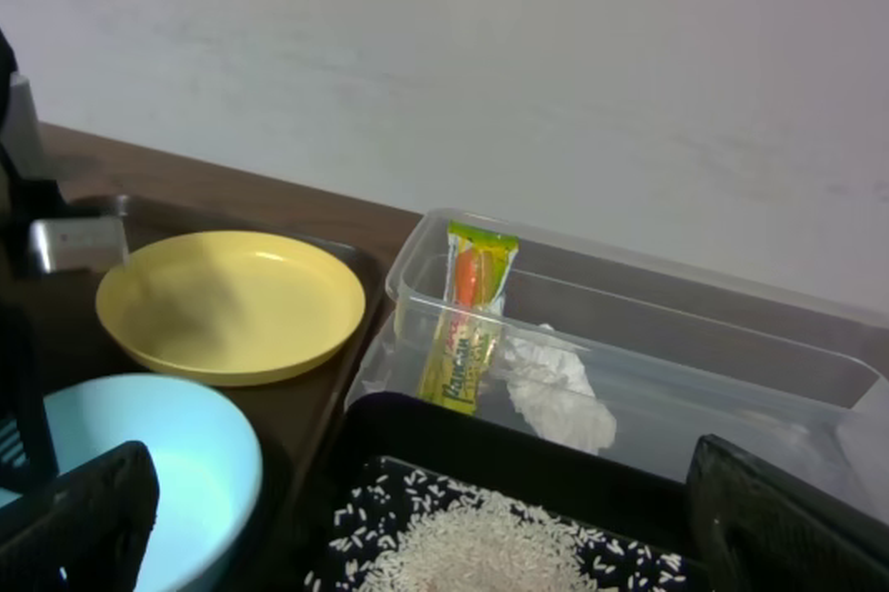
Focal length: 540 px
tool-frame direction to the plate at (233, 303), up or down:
Down.
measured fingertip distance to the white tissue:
25 centimetres.
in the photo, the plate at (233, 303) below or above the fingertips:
Above.
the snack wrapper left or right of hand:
Right.
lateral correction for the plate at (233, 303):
Left.
